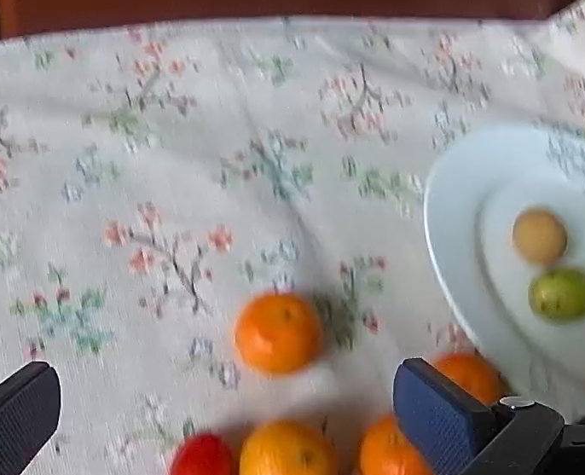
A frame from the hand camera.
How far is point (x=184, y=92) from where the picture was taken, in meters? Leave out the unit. 0.332
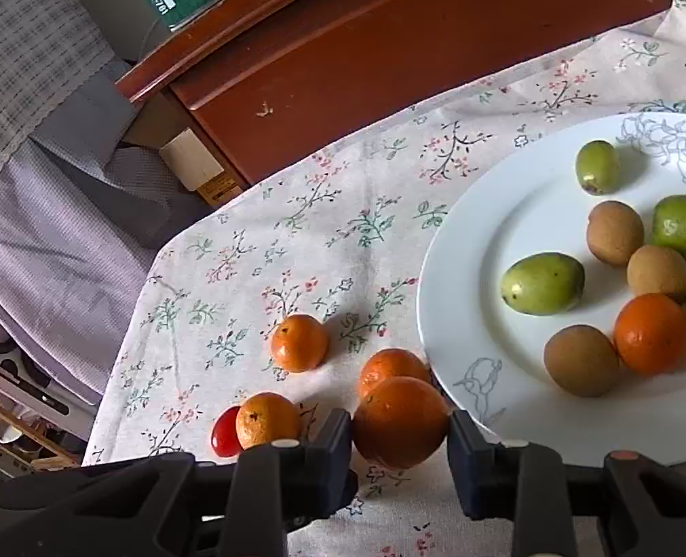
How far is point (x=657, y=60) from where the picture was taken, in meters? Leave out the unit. 0.272
